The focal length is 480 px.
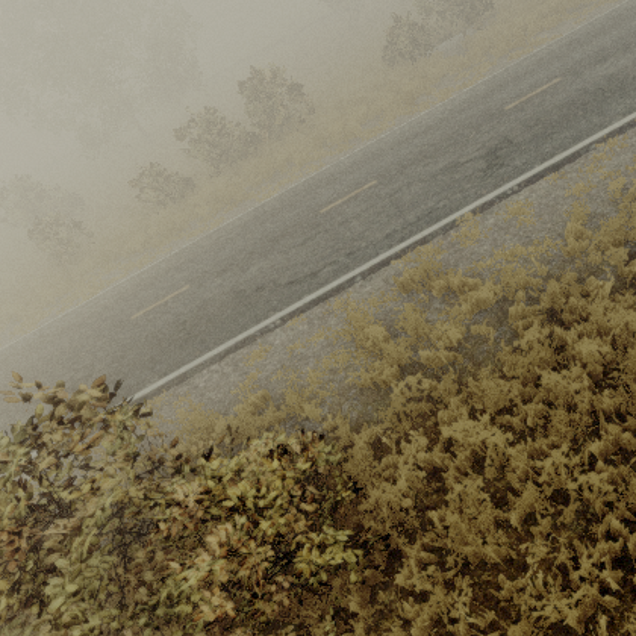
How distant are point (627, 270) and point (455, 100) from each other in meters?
10.9

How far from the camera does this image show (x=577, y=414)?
5286 mm

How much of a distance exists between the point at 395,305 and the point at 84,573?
619 centimetres

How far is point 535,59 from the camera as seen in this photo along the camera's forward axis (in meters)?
15.0

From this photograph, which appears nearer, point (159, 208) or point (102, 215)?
point (159, 208)

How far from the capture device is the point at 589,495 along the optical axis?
485cm

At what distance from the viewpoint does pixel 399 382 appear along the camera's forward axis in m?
7.60

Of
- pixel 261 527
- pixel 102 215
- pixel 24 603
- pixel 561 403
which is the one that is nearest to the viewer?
pixel 261 527

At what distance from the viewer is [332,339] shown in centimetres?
925

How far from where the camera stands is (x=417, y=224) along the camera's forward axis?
10.6 meters

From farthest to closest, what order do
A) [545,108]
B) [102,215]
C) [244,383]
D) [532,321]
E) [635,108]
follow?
[102,215], [545,108], [635,108], [244,383], [532,321]

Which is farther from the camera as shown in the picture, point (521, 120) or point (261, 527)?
point (521, 120)

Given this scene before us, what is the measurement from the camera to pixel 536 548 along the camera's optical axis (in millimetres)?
4800

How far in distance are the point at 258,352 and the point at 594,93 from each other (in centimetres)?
1021

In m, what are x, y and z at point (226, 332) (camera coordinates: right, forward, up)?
(-1.93, 11.02, -0.33)

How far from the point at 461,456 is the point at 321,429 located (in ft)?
8.22

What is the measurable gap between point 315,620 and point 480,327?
4.59 meters

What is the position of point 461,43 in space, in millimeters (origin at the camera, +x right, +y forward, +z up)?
(6498, 21412, 12297)

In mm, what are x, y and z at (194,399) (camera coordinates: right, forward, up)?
(-2369, 9972, -1618)

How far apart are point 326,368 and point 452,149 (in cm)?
752

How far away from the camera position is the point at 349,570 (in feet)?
17.3

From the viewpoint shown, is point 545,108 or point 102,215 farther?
point 102,215
